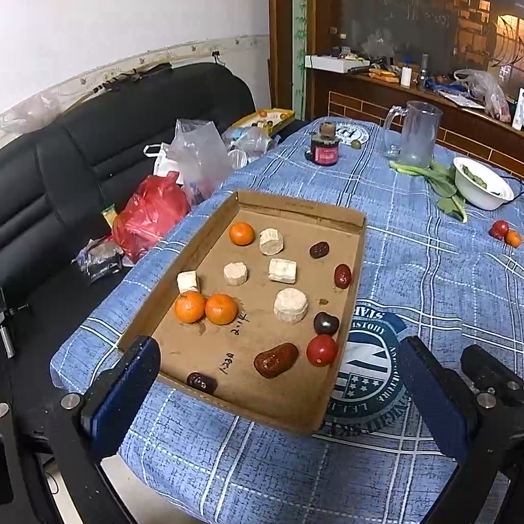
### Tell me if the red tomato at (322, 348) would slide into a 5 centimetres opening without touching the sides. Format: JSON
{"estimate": true}

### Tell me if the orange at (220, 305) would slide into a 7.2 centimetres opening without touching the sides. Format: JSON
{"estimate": true}

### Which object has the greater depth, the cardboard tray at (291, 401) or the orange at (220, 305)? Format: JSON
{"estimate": "orange"}

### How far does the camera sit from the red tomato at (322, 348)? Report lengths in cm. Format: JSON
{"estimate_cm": 26.3}

